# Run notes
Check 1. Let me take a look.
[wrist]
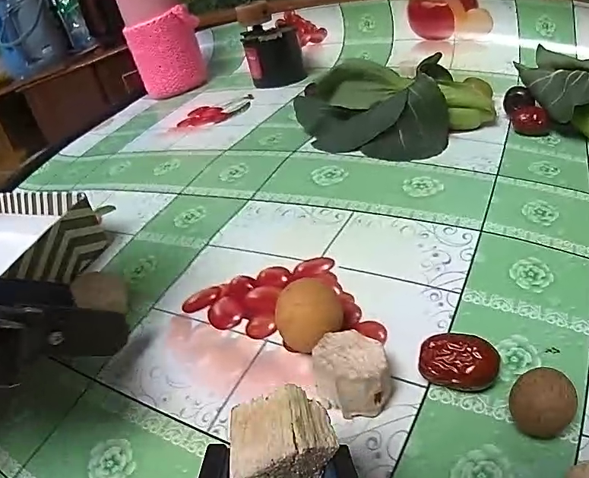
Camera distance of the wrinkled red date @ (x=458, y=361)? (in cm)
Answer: 14.6 cm
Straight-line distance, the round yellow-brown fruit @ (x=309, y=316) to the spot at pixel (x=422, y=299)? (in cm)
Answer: 5.3 cm
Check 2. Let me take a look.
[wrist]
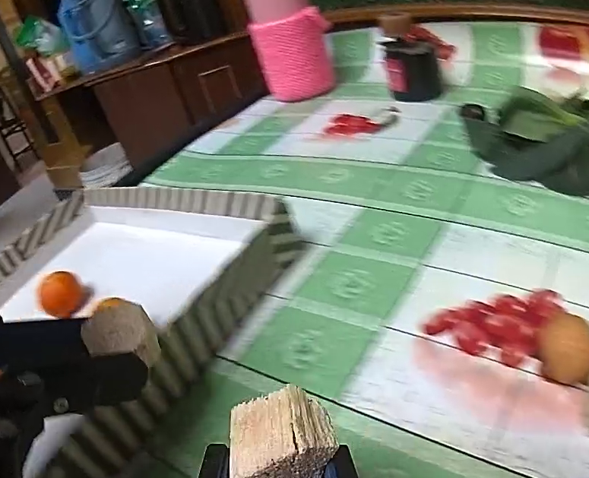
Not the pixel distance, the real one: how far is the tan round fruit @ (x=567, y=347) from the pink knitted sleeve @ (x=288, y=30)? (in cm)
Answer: 43.7 cm
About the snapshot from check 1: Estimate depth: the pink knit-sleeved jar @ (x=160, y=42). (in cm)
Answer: 48.8 cm
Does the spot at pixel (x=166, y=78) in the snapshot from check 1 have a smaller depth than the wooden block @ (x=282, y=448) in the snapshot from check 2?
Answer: nope
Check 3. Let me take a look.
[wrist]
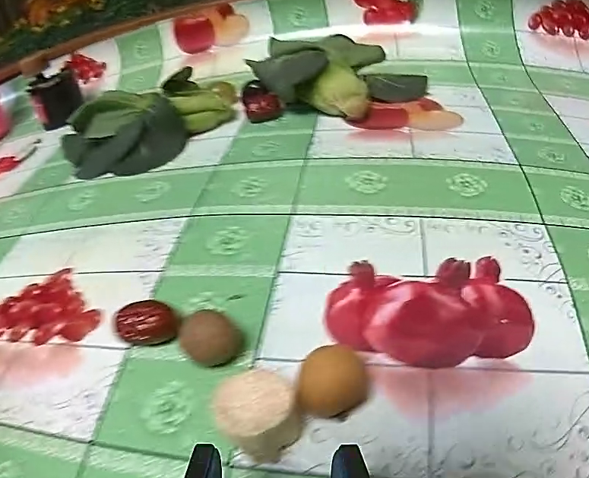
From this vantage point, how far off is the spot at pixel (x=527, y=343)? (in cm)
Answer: 16.8 cm
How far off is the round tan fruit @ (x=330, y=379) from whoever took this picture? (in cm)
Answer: 14.6 cm
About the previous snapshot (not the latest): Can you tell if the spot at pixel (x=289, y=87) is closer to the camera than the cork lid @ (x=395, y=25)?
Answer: nope
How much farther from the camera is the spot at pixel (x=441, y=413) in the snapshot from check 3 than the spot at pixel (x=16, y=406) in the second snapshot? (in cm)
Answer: 4.2 cm
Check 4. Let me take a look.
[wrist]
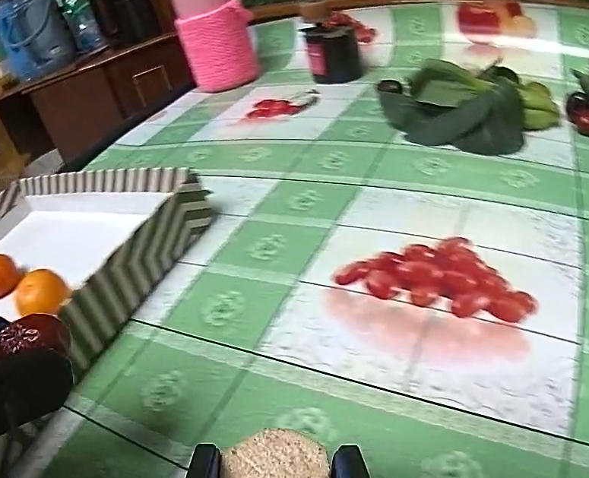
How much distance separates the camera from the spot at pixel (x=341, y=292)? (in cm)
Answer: 22.1 cm
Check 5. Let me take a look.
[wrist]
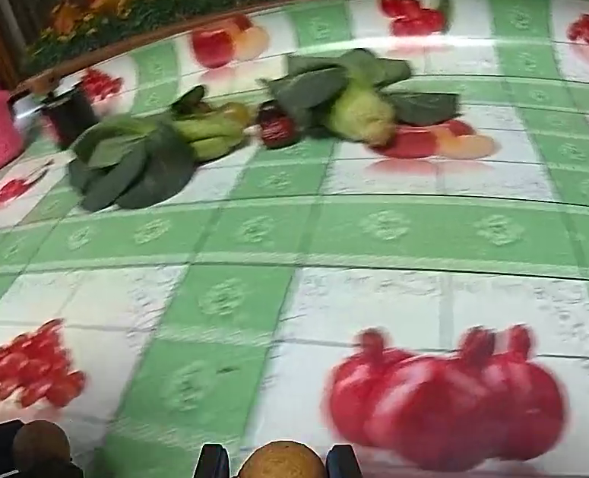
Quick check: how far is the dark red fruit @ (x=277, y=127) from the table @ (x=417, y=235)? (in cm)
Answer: 14.9 cm
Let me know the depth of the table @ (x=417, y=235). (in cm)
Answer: 22.6 cm
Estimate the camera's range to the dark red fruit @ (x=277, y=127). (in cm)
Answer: 33.1 cm
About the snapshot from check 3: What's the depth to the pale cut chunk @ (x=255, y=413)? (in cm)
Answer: 13.9 cm
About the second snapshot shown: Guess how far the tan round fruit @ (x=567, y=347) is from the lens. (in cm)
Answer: 15.9 cm
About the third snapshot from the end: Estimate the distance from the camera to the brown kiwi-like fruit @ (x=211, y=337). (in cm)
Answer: 17.1 cm
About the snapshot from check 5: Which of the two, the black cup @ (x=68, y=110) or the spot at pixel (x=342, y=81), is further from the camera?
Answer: the black cup @ (x=68, y=110)
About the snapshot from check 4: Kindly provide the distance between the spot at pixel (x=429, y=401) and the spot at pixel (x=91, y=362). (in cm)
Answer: 16.3 cm
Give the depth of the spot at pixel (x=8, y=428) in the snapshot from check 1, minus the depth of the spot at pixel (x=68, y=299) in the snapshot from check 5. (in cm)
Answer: -6.6 cm
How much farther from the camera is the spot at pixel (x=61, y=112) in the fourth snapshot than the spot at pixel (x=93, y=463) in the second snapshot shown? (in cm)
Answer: 134.8 cm
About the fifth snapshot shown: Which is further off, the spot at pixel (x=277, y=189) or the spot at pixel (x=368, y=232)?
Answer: the spot at pixel (x=277, y=189)
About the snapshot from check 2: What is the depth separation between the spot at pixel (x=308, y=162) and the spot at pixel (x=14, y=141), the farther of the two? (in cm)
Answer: 351.3 cm
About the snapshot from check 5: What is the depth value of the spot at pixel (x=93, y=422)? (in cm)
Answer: 16.9 cm
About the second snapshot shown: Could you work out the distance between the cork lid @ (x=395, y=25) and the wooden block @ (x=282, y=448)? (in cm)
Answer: 43.7 cm
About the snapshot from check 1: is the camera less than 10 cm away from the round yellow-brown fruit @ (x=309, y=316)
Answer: nope
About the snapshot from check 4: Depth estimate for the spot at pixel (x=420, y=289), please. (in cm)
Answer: 21.2 cm
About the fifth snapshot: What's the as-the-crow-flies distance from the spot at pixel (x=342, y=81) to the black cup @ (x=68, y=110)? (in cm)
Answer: 30.1 cm
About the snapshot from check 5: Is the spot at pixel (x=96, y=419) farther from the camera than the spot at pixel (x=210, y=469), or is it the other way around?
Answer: the spot at pixel (x=96, y=419)
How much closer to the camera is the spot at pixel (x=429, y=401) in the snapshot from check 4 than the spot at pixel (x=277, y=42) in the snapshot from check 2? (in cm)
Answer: 33.0 cm
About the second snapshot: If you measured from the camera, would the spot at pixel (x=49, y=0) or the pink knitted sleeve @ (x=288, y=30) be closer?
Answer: the pink knitted sleeve @ (x=288, y=30)
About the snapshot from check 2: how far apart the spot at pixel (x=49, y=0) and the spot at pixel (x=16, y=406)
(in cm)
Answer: 223.8 cm
